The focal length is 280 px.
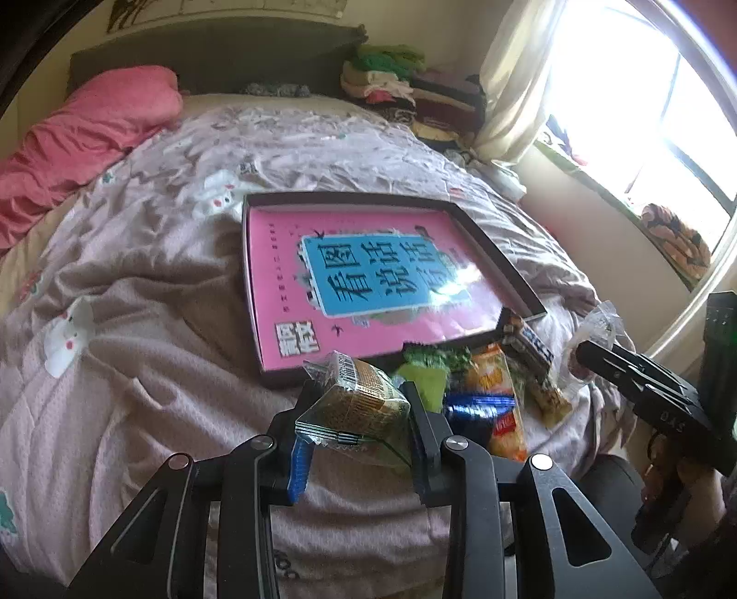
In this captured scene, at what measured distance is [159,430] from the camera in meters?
0.132

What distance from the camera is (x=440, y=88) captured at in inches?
54.60

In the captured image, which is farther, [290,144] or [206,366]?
[290,144]

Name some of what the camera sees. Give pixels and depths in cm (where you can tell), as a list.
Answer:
- clear-wrapped biscuit pack (355, 406)
- quilt (138, 369): 15.3 cm

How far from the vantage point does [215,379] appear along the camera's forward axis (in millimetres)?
161

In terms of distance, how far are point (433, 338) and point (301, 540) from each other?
7.72 inches

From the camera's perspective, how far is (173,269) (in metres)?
0.207

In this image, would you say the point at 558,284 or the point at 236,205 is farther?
the point at 558,284

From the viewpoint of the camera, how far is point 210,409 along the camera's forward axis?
0.501 ft

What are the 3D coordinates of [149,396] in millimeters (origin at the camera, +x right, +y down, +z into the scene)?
(-138, 52, 141)

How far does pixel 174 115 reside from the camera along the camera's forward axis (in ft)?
1.816

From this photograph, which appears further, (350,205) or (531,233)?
(531,233)

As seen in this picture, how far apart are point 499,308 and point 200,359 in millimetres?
304

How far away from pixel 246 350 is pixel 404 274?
7.08 inches

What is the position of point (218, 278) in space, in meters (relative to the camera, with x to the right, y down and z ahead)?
(-0.121, -0.031, 0.214)

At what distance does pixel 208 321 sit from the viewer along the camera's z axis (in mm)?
208

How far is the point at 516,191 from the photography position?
1296mm

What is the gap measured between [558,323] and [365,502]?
1.136ft
